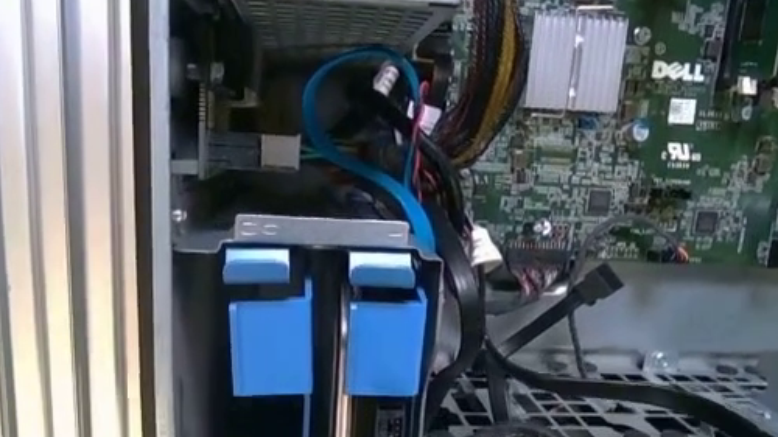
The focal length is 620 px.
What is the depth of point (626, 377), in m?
0.32
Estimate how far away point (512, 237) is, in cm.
29.9
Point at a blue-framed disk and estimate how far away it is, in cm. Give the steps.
Pixel: (378, 328)
Endpoints: (385, 397), (389, 252)
Size in the image = √((389 - 385)² + (397 - 252)²) = 145 px
Actual size ≈ 4.0 cm
Depth = focal length · actual size / size in the image = 620 · 4.0 / 145 = 17.1 cm
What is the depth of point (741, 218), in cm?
30.9
